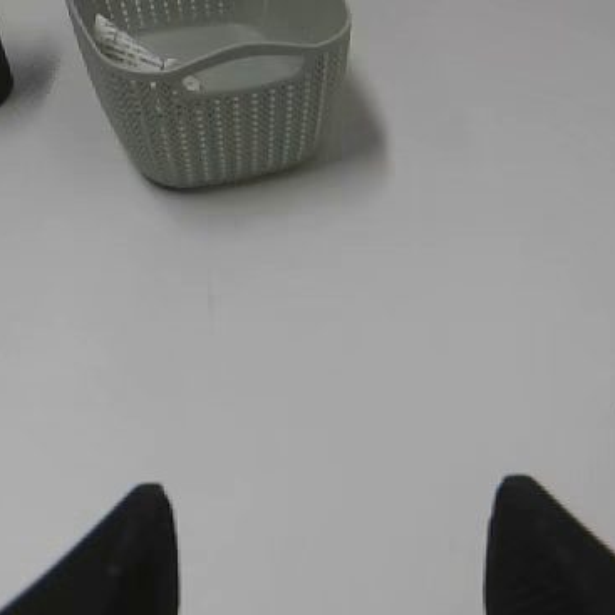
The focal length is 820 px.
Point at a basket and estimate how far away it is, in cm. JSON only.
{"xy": [195, 129], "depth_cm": 45.1}
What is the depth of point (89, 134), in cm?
52.7
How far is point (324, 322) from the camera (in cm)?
43.7
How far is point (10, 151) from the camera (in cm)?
51.5
